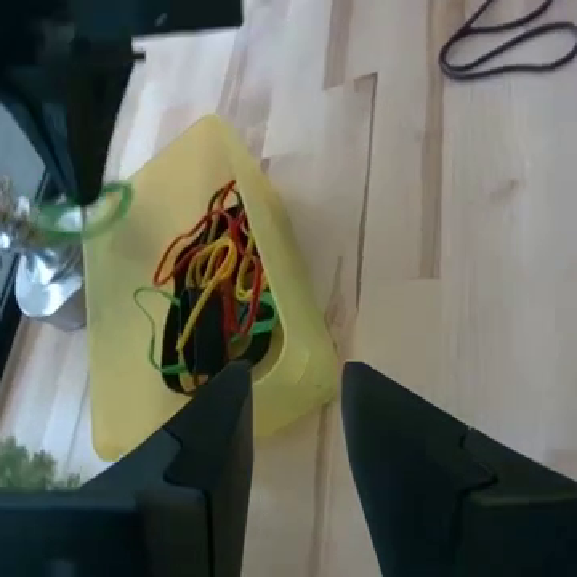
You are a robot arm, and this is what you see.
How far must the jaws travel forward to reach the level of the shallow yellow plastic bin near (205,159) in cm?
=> 25.6 cm
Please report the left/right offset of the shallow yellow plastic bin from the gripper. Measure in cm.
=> left 4.1 cm
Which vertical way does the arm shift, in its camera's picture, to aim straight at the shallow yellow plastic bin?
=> up
